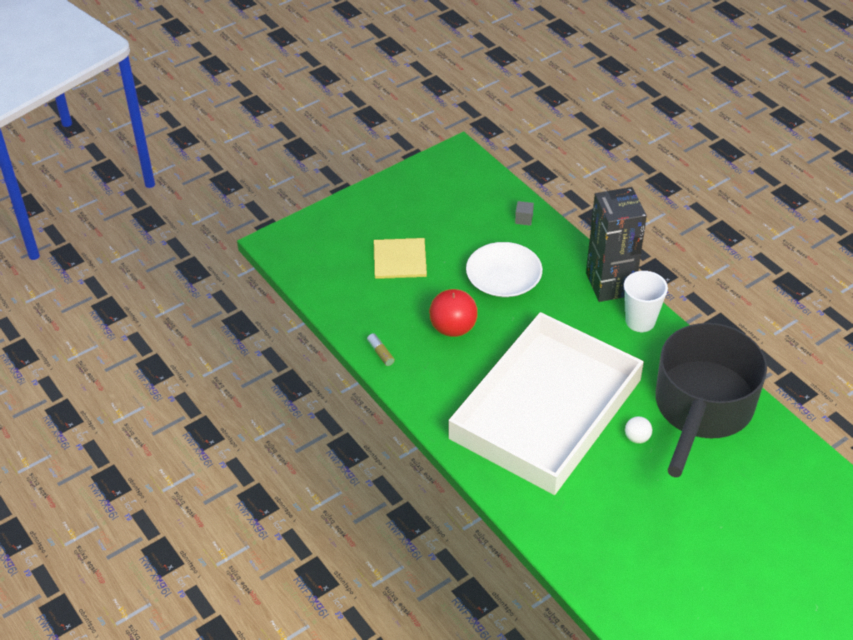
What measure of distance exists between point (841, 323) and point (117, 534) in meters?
1.797

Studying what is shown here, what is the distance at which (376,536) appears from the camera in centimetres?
293.3

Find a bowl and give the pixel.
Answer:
[504,269]

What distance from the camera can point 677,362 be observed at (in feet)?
7.529

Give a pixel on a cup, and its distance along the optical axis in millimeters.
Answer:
(643, 299), 2372 millimeters

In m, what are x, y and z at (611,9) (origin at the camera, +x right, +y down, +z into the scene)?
(0.576, -0.969, 4.237)

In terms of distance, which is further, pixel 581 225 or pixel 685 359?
pixel 581 225

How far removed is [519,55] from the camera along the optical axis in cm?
408.3

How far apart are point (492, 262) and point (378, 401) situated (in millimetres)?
365

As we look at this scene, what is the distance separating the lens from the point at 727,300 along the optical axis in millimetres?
3394

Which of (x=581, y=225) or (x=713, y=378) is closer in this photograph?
(x=713, y=378)

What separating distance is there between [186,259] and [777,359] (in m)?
1.507

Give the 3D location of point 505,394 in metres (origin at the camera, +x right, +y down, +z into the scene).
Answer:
(0.131, 0.124, 2.263)

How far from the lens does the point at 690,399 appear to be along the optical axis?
214.3cm

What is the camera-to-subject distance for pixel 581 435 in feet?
7.230

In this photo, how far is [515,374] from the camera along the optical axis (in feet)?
7.520

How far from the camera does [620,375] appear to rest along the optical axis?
7.509 ft

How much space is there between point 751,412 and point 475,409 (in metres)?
0.448

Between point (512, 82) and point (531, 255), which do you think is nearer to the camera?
point (531, 255)
